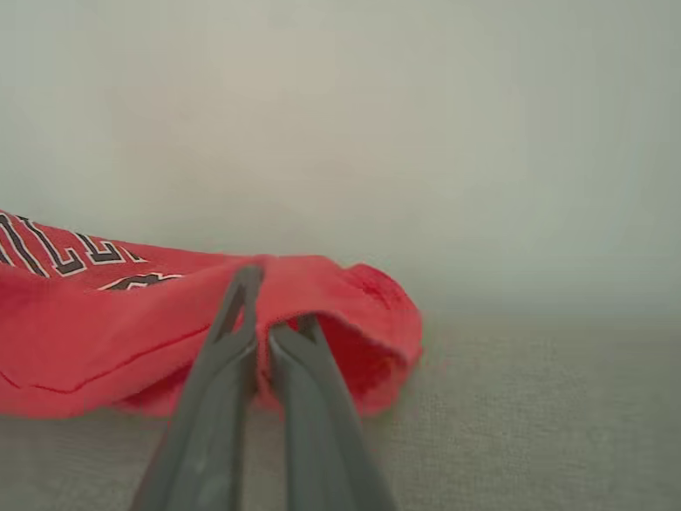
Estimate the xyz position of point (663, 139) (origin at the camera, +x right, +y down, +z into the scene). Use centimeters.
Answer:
(23.0, -8.3, 33.5)

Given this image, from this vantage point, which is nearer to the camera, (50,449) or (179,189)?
(50,449)

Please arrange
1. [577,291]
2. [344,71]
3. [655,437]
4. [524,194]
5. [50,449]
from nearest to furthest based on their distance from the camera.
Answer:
[50,449], [655,437], [344,71], [524,194], [577,291]

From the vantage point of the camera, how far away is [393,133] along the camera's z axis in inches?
14.33

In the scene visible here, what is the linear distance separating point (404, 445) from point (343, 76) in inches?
10.61

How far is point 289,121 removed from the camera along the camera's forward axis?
37.1 centimetres

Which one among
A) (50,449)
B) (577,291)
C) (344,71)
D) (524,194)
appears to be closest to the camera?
(50,449)

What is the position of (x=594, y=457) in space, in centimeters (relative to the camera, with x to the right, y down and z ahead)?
(12.7, 10.2, 22.8)

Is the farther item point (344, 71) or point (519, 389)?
point (344, 71)

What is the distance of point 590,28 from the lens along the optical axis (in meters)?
0.304

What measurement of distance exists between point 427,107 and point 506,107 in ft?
0.184

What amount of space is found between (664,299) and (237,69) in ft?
1.376

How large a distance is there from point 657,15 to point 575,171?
0.110m

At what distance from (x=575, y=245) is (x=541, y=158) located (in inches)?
3.44

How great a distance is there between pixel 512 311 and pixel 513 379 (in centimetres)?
18.4

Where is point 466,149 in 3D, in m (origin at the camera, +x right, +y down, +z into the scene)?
(0.100, -0.085, 0.361)

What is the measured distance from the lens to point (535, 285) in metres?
0.421

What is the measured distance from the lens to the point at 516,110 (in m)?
0.339

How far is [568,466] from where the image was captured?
8.71 inches

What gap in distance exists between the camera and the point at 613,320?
0.427m

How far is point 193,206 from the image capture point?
0.438 m

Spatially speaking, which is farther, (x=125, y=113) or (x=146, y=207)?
(x=146, y=207)

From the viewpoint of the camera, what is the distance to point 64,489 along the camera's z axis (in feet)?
0.616
